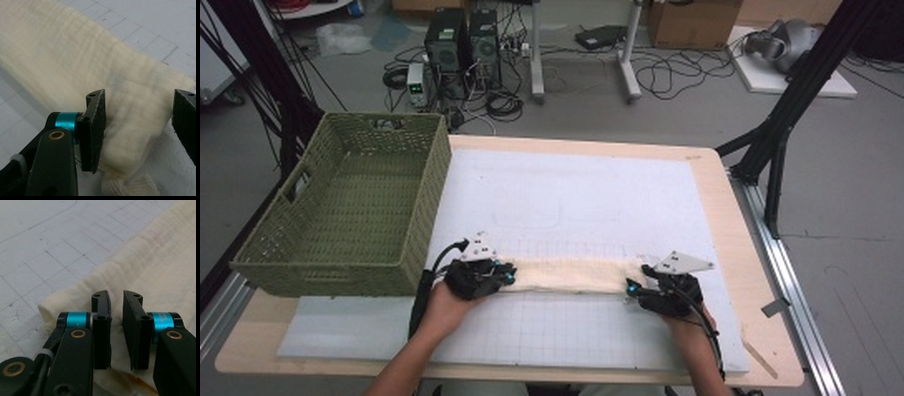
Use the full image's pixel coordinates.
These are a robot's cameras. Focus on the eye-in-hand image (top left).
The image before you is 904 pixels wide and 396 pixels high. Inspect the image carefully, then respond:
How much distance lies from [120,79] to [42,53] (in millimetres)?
61

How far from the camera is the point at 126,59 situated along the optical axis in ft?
0.378

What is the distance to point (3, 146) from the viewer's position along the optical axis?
0.365 feet

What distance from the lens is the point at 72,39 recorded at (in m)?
0.135

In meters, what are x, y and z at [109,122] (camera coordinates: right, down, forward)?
(0.007, 0.013, 0.096)

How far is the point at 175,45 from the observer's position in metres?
0.146

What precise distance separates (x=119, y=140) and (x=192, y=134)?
33mm

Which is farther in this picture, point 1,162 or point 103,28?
point 103,28

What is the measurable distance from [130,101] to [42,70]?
61 millimetres

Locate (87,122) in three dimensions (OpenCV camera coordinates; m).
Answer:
(-0.004, 0.009, 0.068)

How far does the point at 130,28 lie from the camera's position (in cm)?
16.2

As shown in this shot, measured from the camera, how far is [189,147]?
7.4 centimetres

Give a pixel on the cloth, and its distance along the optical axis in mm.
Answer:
[138, 118], 92 mm

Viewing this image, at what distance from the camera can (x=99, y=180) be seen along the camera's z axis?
0.095 m

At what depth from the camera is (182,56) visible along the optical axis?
5.48 inches

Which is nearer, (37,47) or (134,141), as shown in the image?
(134,141)
